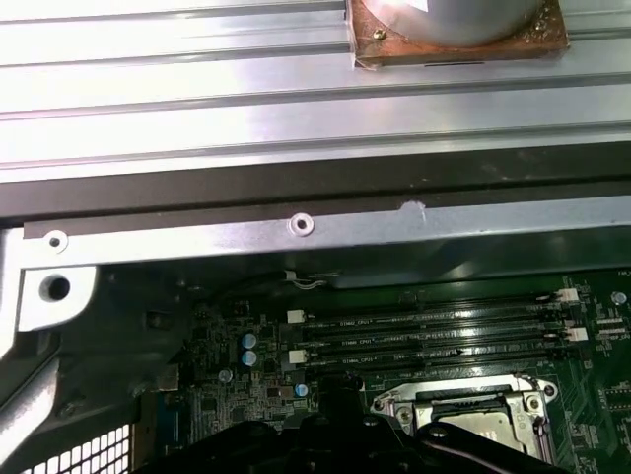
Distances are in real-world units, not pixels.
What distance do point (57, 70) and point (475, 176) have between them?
316mm

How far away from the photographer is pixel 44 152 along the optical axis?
26.2 centimetres

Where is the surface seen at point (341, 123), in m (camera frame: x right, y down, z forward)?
(0.019, -0.081, 0.269)

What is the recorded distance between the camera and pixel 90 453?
0.143 metres

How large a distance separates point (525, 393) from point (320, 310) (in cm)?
11.9

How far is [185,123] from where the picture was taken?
26.8 centimetres

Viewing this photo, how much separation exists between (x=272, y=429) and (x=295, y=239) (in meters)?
0.066

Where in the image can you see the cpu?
(483, 434)

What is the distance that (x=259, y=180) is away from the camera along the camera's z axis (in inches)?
3.20

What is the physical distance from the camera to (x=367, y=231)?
0.262ft

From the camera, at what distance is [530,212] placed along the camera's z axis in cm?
8.1

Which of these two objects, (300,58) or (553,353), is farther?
(300,58)

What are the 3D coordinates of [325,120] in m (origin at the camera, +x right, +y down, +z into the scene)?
(0.008, -0.084, 0.269)

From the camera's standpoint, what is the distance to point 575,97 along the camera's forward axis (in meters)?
0.279

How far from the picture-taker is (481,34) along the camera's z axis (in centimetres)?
27.7

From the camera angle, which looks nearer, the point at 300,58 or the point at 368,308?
the point at 368,308

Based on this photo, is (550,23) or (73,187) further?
(550,23)

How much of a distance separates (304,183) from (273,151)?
0.623 feet

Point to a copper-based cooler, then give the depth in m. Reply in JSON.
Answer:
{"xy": [454, 30], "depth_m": 0.272}
